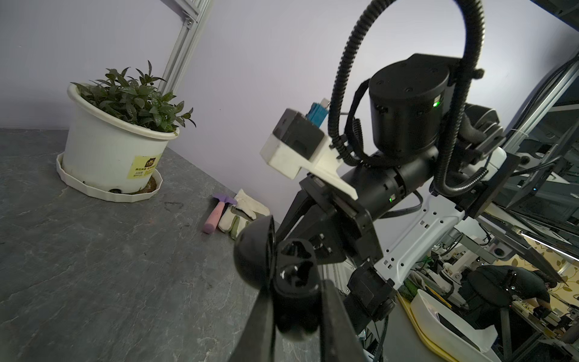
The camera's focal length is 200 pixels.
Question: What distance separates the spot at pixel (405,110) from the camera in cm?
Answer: about 13.6 centimeters

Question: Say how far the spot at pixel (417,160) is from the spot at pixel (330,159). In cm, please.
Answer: about 8.0 centimeters

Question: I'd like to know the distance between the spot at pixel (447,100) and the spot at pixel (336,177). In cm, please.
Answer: about 8.8 centimeters

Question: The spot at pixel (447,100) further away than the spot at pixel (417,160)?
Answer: no

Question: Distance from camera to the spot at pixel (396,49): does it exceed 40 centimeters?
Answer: yes

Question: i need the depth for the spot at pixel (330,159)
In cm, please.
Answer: about 15.8 centimeters

